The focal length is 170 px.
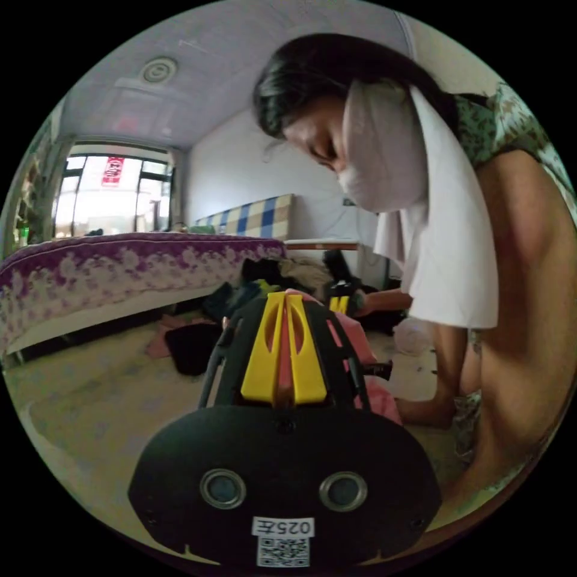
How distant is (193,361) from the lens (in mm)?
655

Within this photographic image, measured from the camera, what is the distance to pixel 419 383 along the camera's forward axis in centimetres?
52.2

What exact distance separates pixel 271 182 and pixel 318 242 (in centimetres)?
124.4

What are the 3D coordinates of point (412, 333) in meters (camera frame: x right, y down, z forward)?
(0.642, 0.204, 0.744)

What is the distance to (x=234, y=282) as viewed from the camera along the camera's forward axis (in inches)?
51.75

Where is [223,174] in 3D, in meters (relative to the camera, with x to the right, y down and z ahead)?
(-1.089, -1.994, 2.254)

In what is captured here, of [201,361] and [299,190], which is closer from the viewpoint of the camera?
[201,361]

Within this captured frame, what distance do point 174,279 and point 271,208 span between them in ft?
4.943

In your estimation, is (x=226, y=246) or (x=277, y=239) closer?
(x=226, y=246)

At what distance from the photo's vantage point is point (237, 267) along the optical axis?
4.382 ft

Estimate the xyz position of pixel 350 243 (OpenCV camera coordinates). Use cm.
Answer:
(50.4, -42.7, 133.1)

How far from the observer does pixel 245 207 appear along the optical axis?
211.7 cm

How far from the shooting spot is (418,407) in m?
0.358

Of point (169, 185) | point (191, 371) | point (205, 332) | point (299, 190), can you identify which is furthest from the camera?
point (169, 185)

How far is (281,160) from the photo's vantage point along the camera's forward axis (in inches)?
71.52

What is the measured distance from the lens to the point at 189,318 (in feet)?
3.378

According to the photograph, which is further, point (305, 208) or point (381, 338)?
point (305, 208)

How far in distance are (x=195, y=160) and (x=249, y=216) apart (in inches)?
87.93

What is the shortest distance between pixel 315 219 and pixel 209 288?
1.379m

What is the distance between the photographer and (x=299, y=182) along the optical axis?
179.4cm

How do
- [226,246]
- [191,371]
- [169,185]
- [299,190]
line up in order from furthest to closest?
[169,185] > [299,190] > [226,246] > [191,371]

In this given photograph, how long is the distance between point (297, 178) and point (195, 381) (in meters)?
2.202

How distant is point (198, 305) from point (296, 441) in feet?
4.187
